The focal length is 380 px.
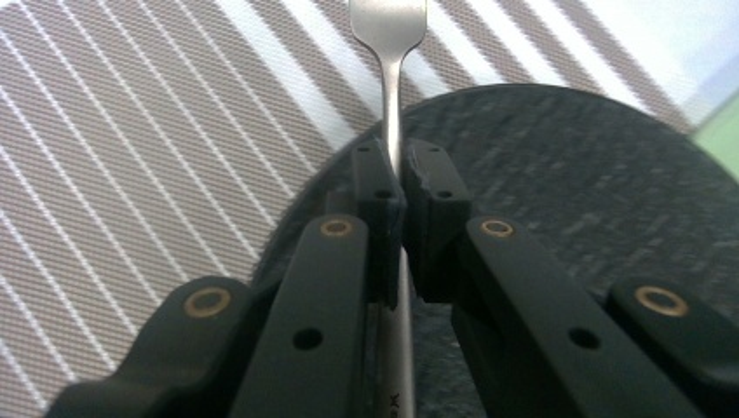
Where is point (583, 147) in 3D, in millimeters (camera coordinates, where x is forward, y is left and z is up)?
(143, -81, 24)

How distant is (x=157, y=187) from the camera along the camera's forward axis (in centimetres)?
14.4

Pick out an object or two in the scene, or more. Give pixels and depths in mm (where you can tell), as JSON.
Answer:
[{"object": "striped placemat", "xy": [131, 131], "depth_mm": 145}, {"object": "dark round plate", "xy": [565, 175], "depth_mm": 143}, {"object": "silver utensil", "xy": [389, 79]}]

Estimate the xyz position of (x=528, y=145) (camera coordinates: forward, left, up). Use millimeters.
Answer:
(141, -60, 24)

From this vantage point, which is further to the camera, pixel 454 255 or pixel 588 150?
pixel 588 150

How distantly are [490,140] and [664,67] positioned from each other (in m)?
0.105

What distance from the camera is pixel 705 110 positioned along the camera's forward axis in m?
0.171

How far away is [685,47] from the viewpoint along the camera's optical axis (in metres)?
0.175

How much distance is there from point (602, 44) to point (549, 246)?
3.97 inches

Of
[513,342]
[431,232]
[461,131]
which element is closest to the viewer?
[513,342]

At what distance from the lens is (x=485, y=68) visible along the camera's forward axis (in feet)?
0.537

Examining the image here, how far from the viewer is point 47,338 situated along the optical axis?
0.437ft

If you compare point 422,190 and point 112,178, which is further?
point 112,178

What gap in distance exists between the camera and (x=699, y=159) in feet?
0.471

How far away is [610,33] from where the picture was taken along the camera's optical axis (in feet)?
0.567

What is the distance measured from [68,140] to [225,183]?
0.061 metres

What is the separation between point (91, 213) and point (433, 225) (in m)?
0.131

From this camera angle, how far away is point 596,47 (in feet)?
0.561
